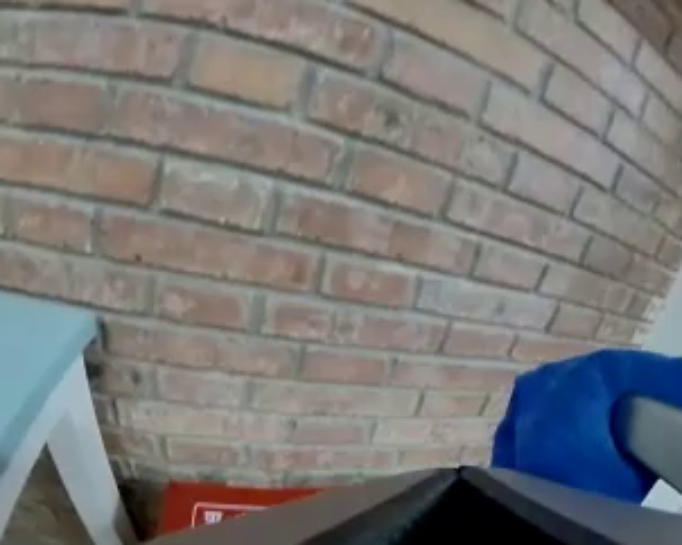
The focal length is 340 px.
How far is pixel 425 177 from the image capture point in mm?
374

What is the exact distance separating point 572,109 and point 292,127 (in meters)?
0.339

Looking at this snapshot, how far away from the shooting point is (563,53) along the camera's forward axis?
0.323 m

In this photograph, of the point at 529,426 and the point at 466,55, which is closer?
the point at 529,426

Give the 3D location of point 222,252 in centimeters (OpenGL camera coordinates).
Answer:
(-12.8, 2.2, -38.5)

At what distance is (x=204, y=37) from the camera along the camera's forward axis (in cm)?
31.0

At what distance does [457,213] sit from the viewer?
0.391 meters

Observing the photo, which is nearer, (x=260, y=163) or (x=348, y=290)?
(x=260, y=163)

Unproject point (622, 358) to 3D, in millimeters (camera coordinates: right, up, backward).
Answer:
(119, -37, -111)

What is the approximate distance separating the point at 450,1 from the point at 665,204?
478mm

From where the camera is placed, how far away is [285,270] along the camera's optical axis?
0.398m

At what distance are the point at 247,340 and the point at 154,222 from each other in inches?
6.52

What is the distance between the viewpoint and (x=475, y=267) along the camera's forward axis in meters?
0.418

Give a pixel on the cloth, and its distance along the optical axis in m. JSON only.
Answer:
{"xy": [588, 410], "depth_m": 0.109}

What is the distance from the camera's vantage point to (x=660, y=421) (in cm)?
8.1

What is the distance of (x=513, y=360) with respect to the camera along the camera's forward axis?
1.591ft

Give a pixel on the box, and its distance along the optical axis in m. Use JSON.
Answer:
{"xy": [226, 509], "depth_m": 0.409}

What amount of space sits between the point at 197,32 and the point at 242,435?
48.0 centimetres
